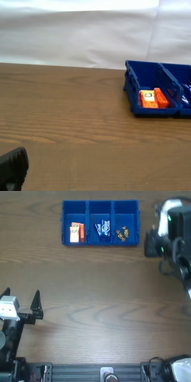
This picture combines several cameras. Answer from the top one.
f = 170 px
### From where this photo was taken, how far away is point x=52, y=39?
Around 55.4 centimeters.

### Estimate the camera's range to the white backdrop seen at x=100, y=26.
Around 53.4 centimeters.

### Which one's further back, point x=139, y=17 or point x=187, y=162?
Point x=139, y=17.

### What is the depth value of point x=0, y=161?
Around 8.2 centimeters.

